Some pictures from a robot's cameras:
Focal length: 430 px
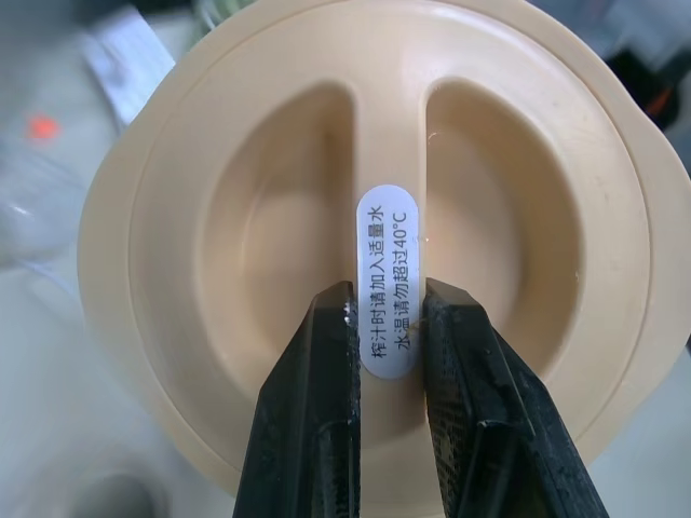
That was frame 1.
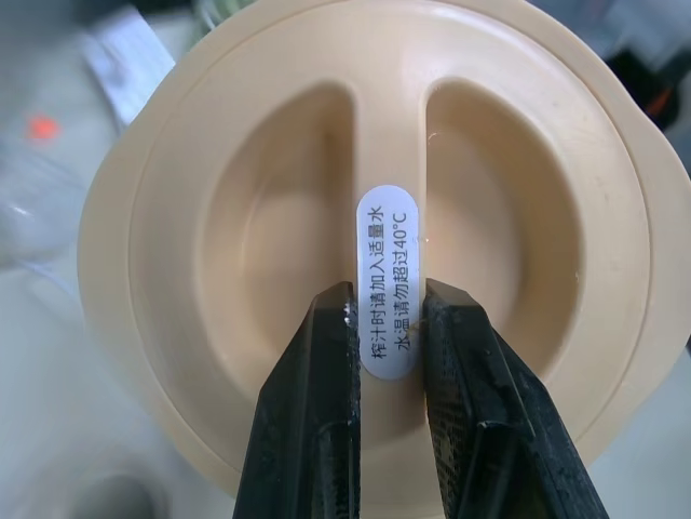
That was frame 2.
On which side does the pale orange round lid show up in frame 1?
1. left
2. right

2

